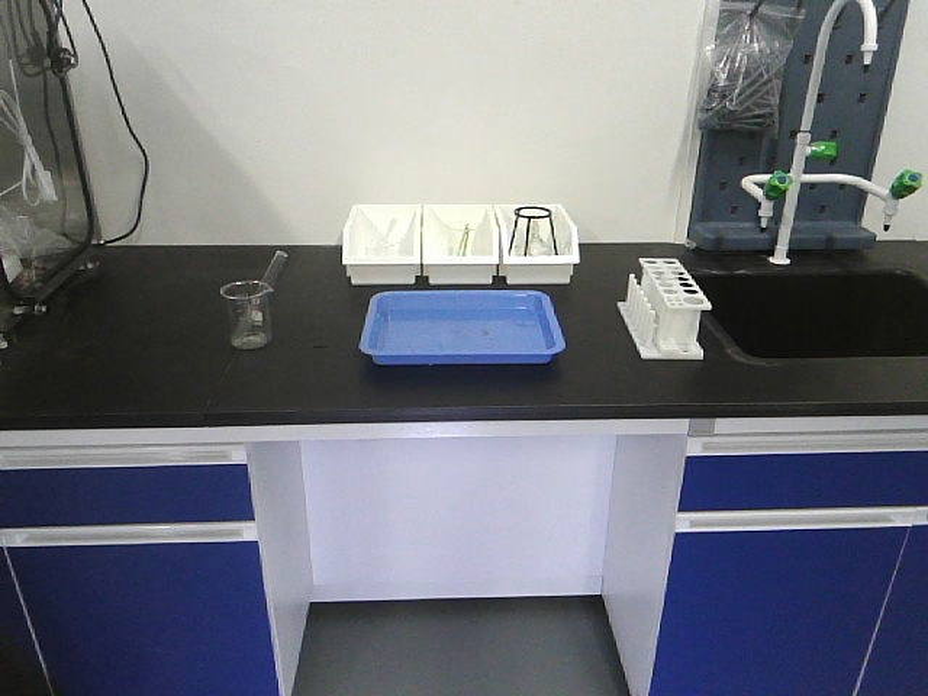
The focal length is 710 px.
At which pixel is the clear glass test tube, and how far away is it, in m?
(258, 315), 1.210 m
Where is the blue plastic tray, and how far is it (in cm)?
(399, 326), 128.3 cm
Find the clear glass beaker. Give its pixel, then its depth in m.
(251, 325), 1.216 m
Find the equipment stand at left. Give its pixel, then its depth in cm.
(50, 229), 163.5 cm
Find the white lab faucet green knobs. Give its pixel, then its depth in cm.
(806, 148), 145.5 cm
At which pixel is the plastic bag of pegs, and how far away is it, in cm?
(750, 44), 149.7 cm
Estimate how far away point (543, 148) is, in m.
1.600
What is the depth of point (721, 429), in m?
1.090
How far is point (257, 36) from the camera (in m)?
1.512
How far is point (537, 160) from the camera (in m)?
1.612
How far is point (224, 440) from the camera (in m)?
1.069
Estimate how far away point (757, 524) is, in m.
1.167
